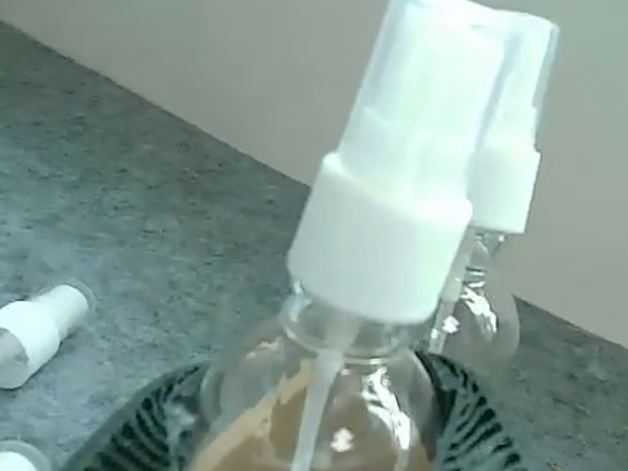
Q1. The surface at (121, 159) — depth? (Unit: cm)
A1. 35.4 cm

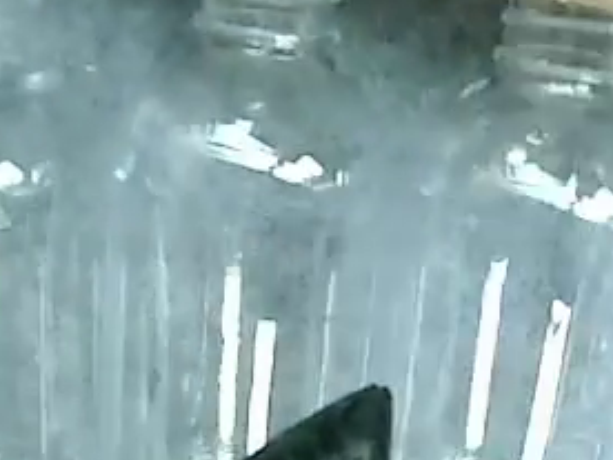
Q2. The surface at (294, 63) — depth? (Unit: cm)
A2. 16.3 cm

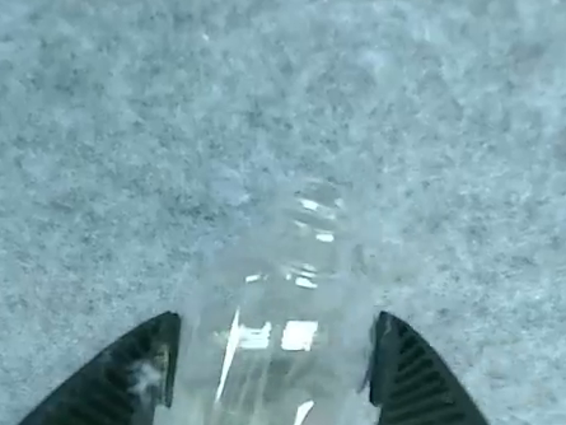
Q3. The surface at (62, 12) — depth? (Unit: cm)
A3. 11.2 cm

